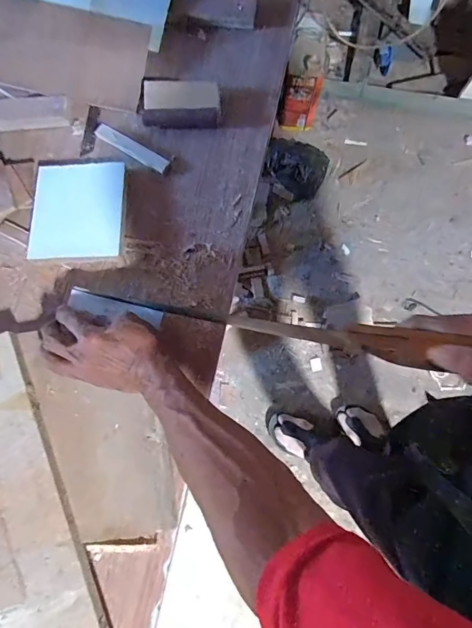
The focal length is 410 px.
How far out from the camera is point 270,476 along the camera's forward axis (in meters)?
0.285

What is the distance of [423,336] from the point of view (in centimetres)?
34.3

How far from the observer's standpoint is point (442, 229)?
1.310 metres

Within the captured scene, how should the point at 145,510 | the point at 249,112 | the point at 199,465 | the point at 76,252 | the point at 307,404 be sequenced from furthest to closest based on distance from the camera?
the point at 307,404 → the point at 249,112 → the point at 76,252 → the point at 145,510 → the point at 199,465

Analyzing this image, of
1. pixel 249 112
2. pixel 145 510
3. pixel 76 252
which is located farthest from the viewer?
pixel 249 112

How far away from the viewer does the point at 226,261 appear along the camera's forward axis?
1.645 ft

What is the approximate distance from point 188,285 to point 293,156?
3.200 feet

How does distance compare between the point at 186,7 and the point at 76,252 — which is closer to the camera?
the point at 76,252

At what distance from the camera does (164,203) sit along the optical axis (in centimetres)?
52.9

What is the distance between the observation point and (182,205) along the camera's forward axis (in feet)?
1.716

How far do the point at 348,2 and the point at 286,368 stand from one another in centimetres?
129.4

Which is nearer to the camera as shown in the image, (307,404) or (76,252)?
(76,252)

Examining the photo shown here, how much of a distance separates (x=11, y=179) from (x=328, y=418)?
97.5 centimetres

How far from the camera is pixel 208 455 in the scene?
0.983 ft

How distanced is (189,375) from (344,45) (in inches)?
57.68

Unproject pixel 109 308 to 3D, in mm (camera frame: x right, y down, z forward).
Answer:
(-143, -6, 462)

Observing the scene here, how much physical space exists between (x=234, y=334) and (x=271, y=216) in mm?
395

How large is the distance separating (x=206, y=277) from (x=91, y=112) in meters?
0.284

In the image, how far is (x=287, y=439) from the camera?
1.127 m

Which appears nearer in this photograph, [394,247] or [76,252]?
[76,252]

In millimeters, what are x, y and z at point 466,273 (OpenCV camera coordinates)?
(725, -128, 1277)

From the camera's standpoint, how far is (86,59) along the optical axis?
56.5 centimetres

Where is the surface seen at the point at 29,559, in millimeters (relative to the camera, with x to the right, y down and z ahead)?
(-207, 247, 407)
